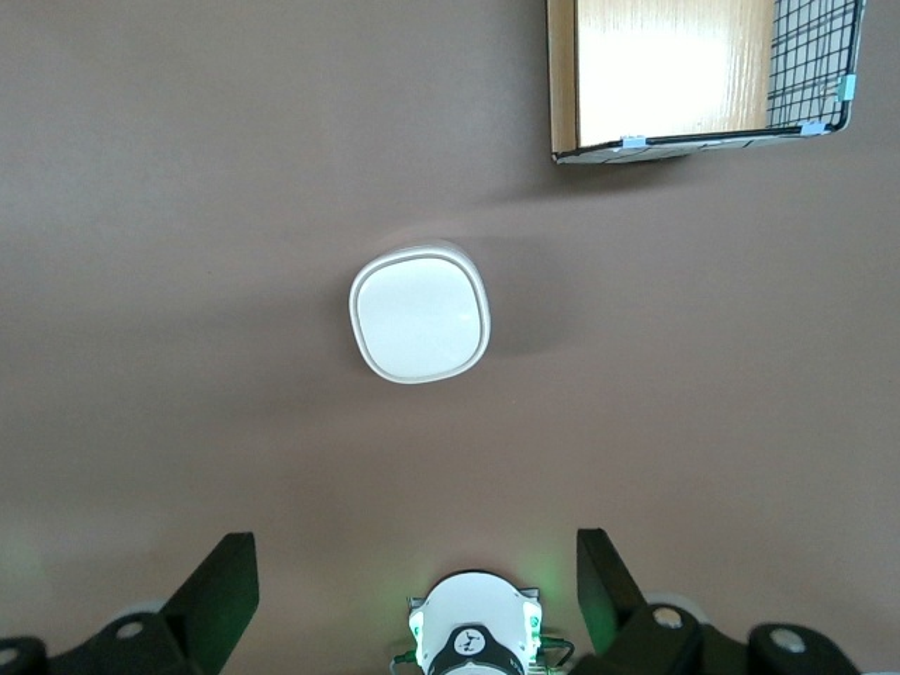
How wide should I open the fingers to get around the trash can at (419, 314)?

13.4 centimeters.

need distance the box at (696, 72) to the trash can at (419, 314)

32.5 centimeters.

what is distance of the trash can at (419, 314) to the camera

52.4 centimeters.

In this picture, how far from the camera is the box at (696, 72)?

46.5 centimeters.

